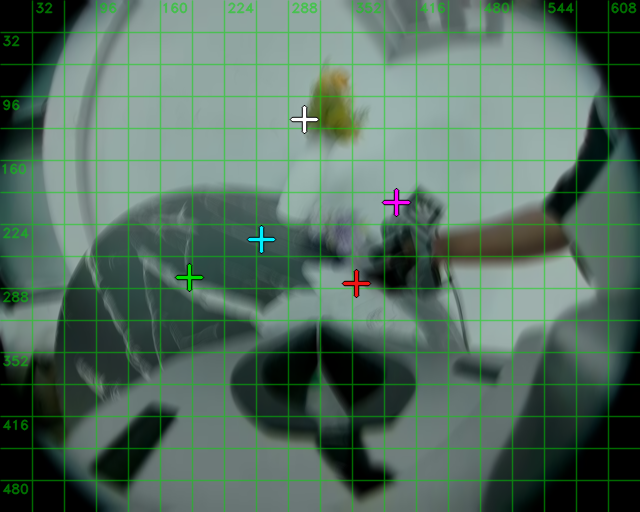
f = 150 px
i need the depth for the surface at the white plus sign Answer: 18.0 in
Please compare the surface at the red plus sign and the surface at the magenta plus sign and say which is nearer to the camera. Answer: the surface at the red plus sign
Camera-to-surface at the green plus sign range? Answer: 5.6 in
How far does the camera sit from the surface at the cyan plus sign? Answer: 10.7 in
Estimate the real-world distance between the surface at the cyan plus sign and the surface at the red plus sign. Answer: 7.5 in
